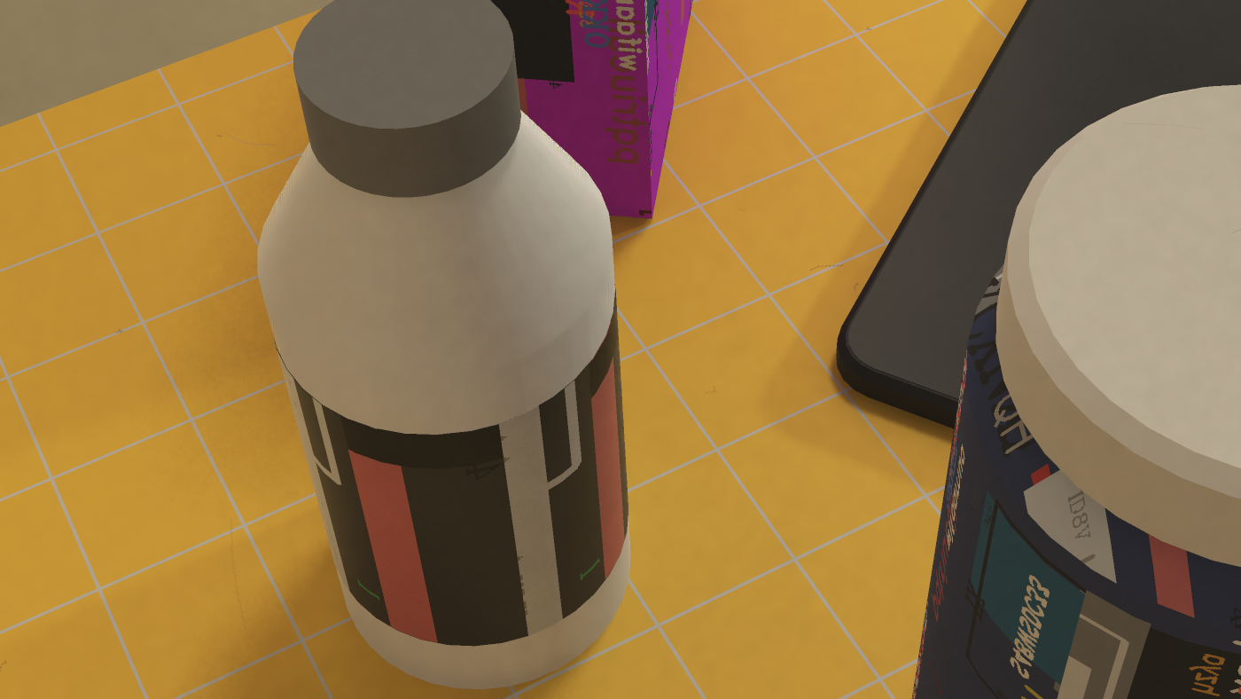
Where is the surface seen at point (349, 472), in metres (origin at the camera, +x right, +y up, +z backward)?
(-0.042, -0.019, -0.307)

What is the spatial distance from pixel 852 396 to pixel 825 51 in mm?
99

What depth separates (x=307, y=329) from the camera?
28.5cm

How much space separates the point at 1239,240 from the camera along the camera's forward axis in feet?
0.684

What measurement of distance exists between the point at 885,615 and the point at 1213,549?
16.1cm

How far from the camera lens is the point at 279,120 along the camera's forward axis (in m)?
0.443

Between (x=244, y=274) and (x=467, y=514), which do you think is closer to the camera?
(x=467, y=514)

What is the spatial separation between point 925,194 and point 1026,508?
205 mm

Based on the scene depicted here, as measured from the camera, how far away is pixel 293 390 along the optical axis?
0.303 meters

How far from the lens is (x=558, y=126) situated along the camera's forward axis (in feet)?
1.316

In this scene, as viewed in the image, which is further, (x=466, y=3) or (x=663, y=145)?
(x=663, y=145)

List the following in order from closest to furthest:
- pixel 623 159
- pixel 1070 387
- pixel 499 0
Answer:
pixel 1070 387
pixel 499 0
pixel 623 159

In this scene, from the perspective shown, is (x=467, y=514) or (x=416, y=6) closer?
(x=416, y=6)

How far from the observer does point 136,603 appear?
364mm

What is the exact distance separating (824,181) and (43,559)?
0.177 m

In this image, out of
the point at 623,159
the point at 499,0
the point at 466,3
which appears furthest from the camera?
the point at 623,159

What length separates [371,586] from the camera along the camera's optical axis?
0.334 m

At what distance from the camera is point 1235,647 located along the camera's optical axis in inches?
8.06

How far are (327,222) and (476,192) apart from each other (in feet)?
0.072

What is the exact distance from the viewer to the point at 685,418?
0.386m

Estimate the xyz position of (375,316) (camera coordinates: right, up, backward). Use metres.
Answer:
(-0.034, 0.005, -0.279)

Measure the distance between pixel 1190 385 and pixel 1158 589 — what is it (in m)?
0.022

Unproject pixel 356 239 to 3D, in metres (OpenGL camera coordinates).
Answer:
(-0.037, 0.015, -0.276)
